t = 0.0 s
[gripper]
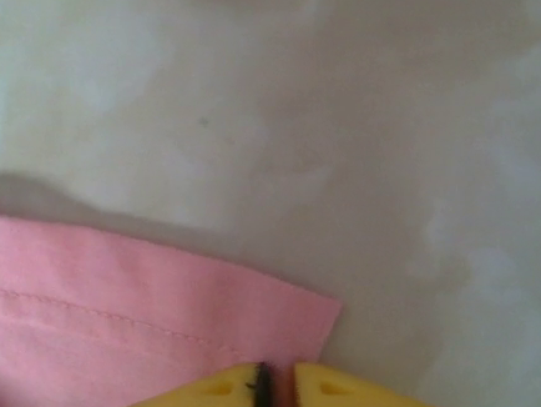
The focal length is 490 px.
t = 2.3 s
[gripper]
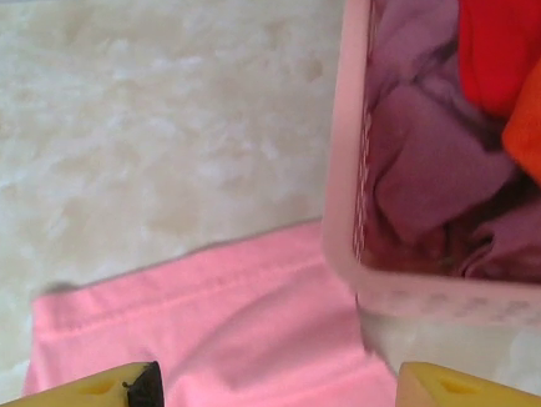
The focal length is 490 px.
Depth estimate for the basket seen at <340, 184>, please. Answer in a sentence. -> Measured from the camera, the basket seen at <340, 184> is 0.183 m away.
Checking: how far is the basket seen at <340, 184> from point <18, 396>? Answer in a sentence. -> The real-world distance between the basket seen at <340, 184> and point <18, 396> is approximately 0.199 m.
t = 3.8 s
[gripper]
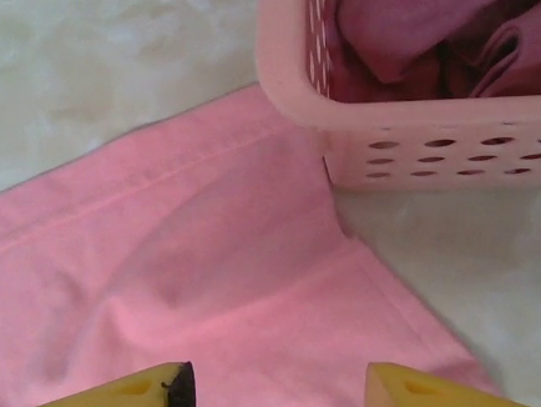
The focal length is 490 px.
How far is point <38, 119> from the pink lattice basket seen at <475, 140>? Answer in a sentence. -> Between point <38, 119> and the pink lattice basket seen at <475, 140>, the distance is 0.179 m.
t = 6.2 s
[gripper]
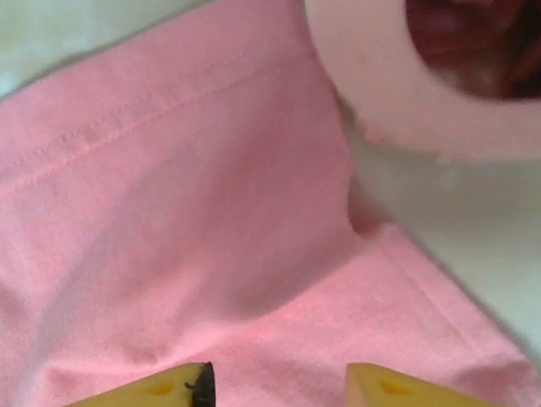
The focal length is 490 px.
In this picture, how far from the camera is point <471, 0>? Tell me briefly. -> Point <471, 0> is at a depth of 0.096 m.
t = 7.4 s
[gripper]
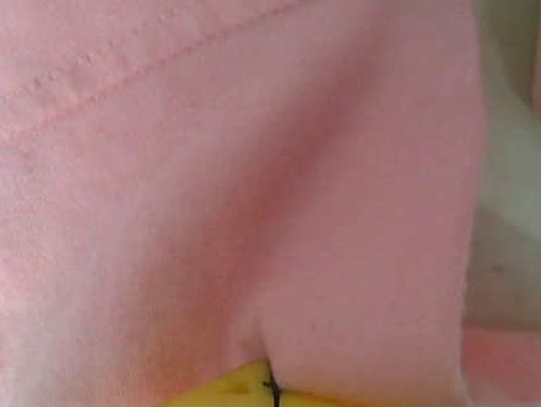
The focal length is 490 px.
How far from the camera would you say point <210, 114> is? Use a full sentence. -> The distance from the camera to point <210, 114> comes out to 0.087 m.
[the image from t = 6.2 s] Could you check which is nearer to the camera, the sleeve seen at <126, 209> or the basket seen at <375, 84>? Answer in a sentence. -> Out of the sleeve seen at <126, 209> and the basket seen at <375, 84>, closest to the camera is the basket.
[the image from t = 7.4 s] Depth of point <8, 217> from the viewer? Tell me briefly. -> The distance from the camera to point <8, 217> is 0.093 m.
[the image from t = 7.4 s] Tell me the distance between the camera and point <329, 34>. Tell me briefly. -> Point <329, 34> lies at roughly 0.082 m from the camera.
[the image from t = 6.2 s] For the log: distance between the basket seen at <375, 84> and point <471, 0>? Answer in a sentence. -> distance from the basket seen at <375, 84> to point <471, 0> is roughly 0.057 m
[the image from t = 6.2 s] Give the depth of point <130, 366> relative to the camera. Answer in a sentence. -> From where the picture was taken, point <130, 366> is about 0.138 m away.
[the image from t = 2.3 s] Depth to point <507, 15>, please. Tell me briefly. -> The distance from the camera to point <507, 15> is 0.181 m.
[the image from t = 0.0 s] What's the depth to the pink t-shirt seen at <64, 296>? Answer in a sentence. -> The estimated depth of the pink t-shirt seen at <64, 296> from the camera is 0.104 m.
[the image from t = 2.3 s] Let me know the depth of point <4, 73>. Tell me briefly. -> The range from the camera to point <4, 73> is 0.354 m.
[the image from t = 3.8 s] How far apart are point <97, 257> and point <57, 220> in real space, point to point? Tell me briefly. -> Point <97, 257> and point <57, 220> sit about 0.025 m from each other.
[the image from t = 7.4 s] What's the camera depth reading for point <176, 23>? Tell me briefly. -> Point <176, 23> appears at a camera distance of 0.085 m.
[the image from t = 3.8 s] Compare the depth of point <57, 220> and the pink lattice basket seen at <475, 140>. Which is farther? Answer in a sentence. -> Depth comparison of point <57, 220> and the pink lattice basket seen at <475, 140>: the farther is point <57, 220>.
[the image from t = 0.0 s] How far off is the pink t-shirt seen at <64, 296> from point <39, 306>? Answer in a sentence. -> Going straight from point <39, 306> to the pink t-shirt seen at <64, 296> covers 0.006 m.
